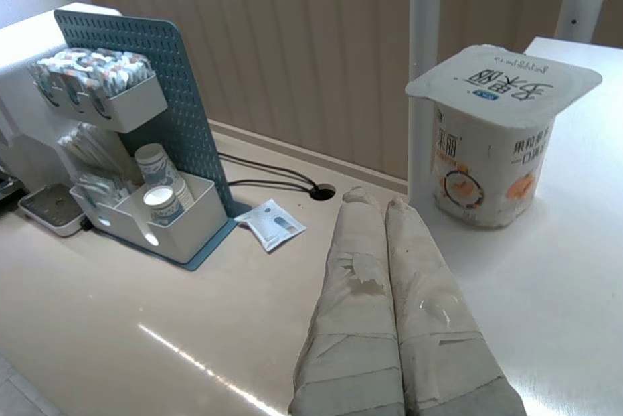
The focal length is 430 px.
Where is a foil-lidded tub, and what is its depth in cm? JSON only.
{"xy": [494, 134], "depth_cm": 17.2}
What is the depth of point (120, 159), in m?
0.919
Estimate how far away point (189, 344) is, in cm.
72.8
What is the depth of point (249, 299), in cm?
78.7
